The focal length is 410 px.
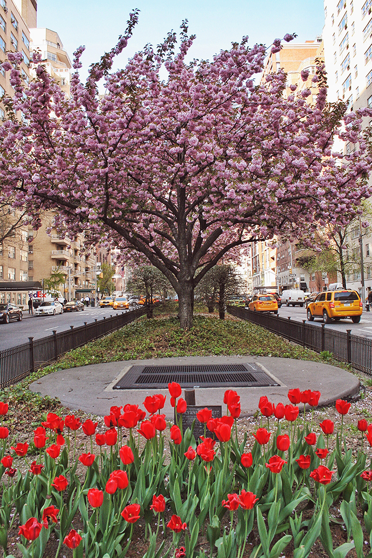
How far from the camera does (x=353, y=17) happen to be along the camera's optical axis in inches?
2138

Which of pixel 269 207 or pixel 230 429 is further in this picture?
pixel 269 207

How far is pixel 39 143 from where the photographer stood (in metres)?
12.9

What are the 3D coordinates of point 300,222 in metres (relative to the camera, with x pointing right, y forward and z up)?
(4.13, 15.01, 2.05)

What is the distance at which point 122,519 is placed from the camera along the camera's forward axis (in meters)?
2.46

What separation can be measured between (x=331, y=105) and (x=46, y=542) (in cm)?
1444

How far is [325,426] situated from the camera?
2.75m

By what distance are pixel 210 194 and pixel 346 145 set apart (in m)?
52.9

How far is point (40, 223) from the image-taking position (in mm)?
14484

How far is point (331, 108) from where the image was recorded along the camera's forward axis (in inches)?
568

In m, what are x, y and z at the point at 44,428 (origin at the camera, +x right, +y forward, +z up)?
(-0.99, 2.87, -1.04)

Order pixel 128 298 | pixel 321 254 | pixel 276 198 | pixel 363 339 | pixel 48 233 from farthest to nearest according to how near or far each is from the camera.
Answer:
pixel 321 254 → pixel 128 298 → pixel 48 233 → pixel 276 198 → pixel 363 339

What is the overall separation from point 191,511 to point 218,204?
35.9 feet

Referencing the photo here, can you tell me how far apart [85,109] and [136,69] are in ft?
7.04

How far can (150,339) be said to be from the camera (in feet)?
44.4

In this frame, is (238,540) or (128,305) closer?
(238,540)

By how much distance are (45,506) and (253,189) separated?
10.7 m

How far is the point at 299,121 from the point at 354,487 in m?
13.2

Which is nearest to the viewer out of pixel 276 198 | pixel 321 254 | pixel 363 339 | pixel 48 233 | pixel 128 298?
pixel 363 339

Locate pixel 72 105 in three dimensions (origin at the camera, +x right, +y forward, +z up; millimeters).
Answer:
(-3539, 12906, 5397)

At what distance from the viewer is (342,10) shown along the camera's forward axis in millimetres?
58625

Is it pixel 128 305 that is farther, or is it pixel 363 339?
pixel 128 305

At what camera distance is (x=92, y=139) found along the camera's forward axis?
1195cm
